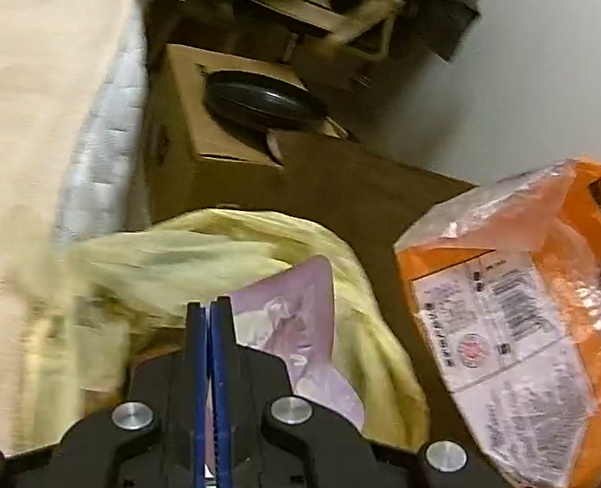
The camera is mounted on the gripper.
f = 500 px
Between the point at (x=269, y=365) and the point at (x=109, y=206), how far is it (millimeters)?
315
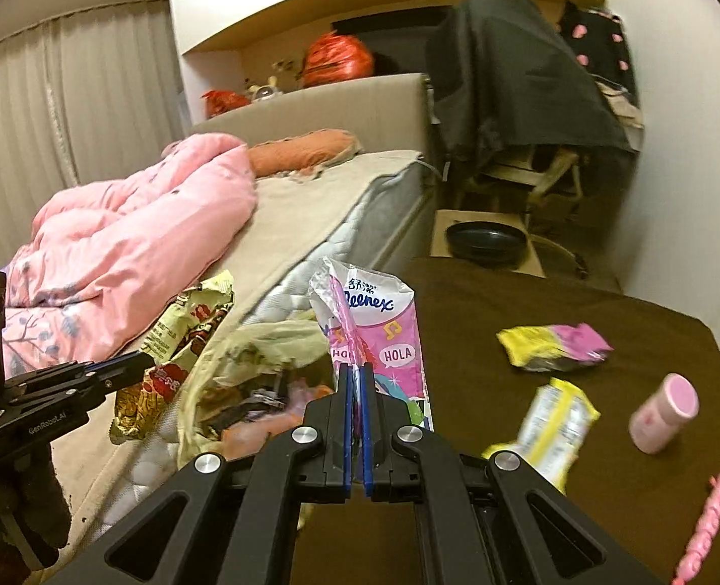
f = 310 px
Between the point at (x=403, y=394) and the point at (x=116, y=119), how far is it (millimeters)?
2675
